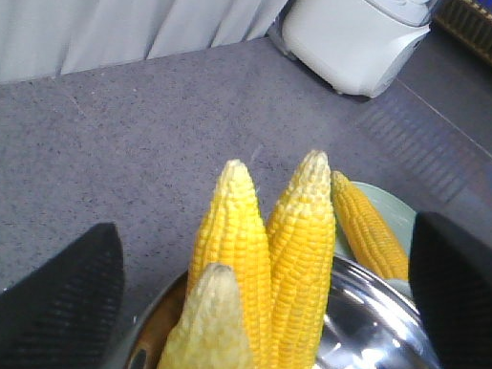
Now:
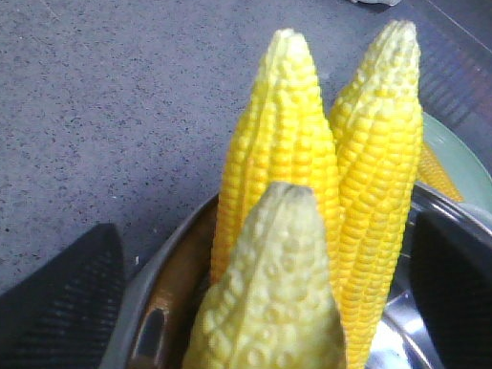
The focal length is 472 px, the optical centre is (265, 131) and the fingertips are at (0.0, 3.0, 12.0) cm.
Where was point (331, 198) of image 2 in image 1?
[262, 273]
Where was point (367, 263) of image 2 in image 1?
[296, 322]
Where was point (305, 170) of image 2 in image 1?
[242, 254]
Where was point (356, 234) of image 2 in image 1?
[288, 300]
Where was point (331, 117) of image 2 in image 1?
[270, 214]
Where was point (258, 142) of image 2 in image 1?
[213, 234]
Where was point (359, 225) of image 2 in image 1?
[290, 293]
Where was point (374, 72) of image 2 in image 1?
[298, 184]
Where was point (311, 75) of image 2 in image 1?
[249, 190]
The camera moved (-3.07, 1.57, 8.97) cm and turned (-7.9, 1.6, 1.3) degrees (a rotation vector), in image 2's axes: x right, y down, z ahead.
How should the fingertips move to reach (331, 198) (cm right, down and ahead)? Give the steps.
In image 1: (262, 273)
Lens distortion: small
Corrected for the turn = (262, 273) rotated by (7.9, -1.6, -1.3) degrees = (251, 205)
Disparity in x = 251 − 331 = -80 px
Pixels from centre = 251 − 265 = -14 px
Depth = (focal length × move right − pixels from centre × move ahead) ÷ disparity = (472 × (-3.07) − (-14) × 8.97) ÷ (-80) = (-1449.04 − (-125.58)) ÷ (-80) = -1323.46 ÷ (-80) = 16.5 cm
Right of the camera = (x − centre x) × depth ÷ focal length = (331 − 265) × 16.5 ÷ 472 = 2.3 cm
Down from the camera = (y − centre y) × depth ÷ focal length = (198 − 131) × 16.5 ÷ 472 = 2.3 cm
From the fingertips = (right, down, depth) − fingertips = (2.3, 2.3, 16.5) − (0.0, 3.0, 12.0) = (2.3, -0.7, 4.5) cm
Between the fingers? no
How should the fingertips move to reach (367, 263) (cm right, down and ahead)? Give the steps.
In image 1: (296, 322)
Lens distortion: small
Corrected for the turn = (296, 322) rotated by (7.9, -1.6, -1.3) degrees = (285, 249)
Disparity in x = 285 − 367 = -82 px
Pixels from centre = 285 − 265 = 20 px
Depth = (focal length × move right − pixels from centre × move ahead) ÷ disparity = (472 × (-3.07) − 20 × 8.97) ÷ (-82) = (-1449.04 − 179.4) ÷ (-82) = -1628.44 ÷ (-82) = 19.9 cm
Right of the camera = (x − centre x) × depth ÷ focal length = (367 − 265) × 19.9 ÷ 472 = 4.3 cm
Down from the camera = (y − centre y) × depth ÷ focal length = (263 − 131) × 19.9 ÷ 472 = 5.6 cm
From the fingertips = (right, down, depth) − fingertips = (4.3, 5.6, 19.9) − (0.0, 3.0, 12.0) = (4.3, 2.6, 7.9) cm
Between the fingers? no
